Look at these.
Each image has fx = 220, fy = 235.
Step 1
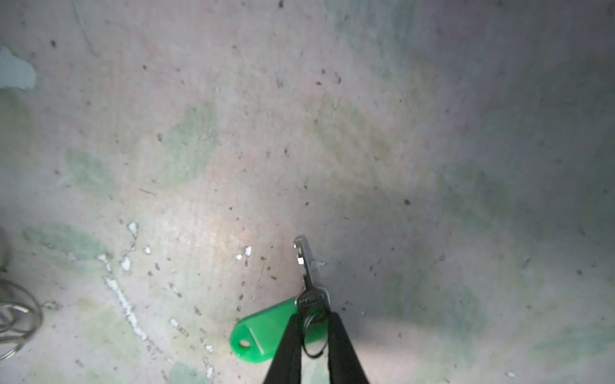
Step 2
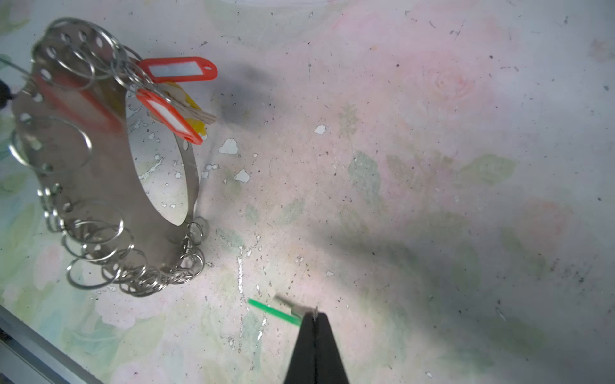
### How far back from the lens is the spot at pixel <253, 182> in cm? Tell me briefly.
Around 22.6 cm.

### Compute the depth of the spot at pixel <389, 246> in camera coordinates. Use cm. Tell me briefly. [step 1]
It's 9.3 cm away.

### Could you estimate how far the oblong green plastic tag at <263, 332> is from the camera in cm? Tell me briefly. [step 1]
Depth: 9.9 cm.

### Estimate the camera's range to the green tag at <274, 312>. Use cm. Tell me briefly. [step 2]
20.4 cm from the camera.

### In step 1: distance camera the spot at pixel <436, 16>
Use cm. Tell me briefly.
It's about 7.4 cm away.

